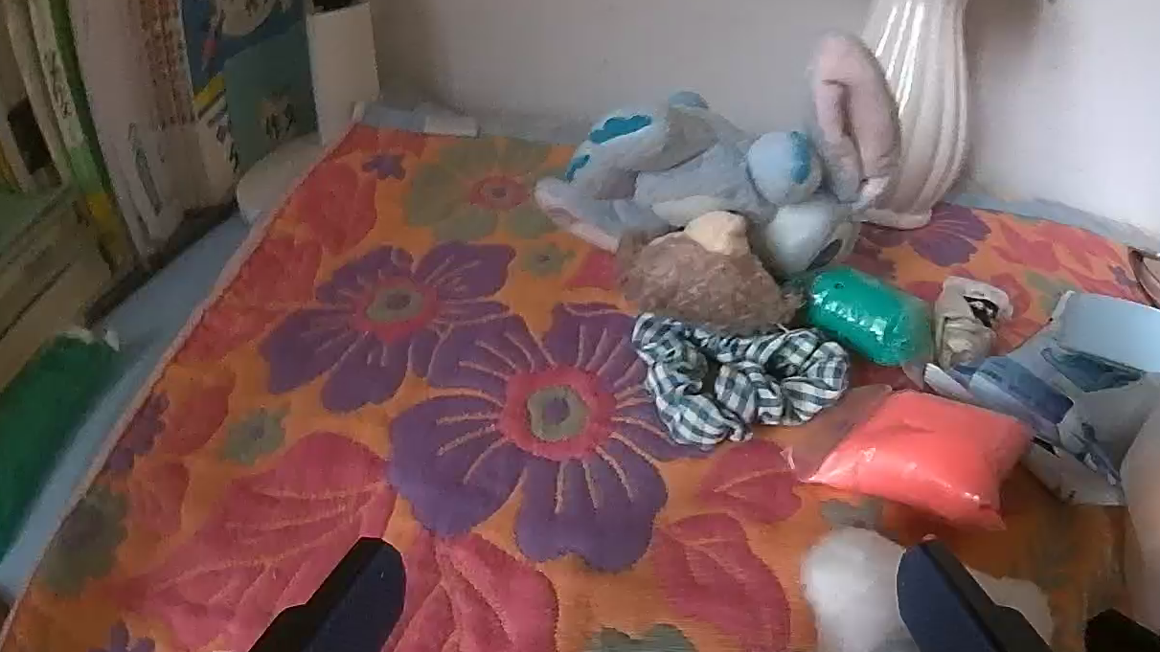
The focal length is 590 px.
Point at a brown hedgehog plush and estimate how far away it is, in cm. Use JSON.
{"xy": [702, 285], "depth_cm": 18.7}
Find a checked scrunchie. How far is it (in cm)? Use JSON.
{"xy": [736, 381], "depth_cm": 18.3}
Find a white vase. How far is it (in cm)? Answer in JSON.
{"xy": [918, 51], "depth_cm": 25.1}
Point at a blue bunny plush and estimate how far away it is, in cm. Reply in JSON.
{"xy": [721, 185], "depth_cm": 18.5}
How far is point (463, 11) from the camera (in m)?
0.354
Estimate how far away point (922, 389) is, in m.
0.196
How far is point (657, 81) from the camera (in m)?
0.387
